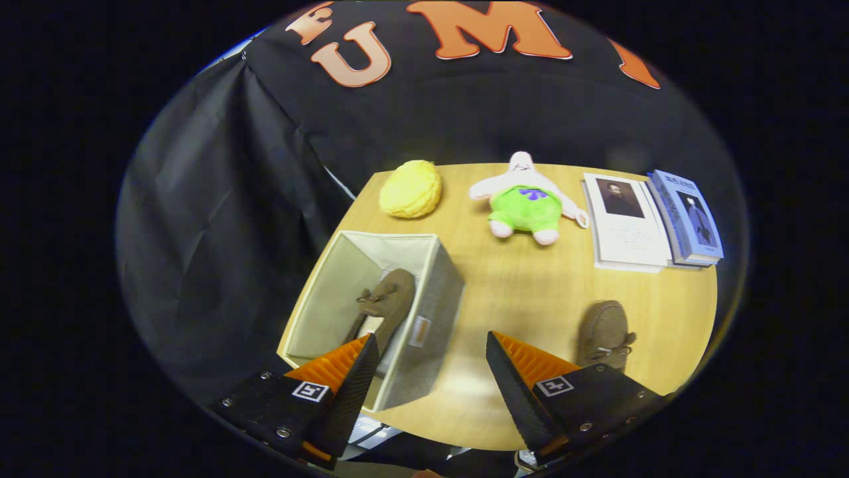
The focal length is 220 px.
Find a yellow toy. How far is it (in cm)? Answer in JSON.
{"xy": [411, 191], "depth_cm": 47.6}
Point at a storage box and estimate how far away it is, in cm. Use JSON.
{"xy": [363, 254], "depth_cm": 40.8}
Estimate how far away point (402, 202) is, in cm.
48.0
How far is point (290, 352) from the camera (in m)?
0.255
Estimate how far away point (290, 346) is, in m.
0.257
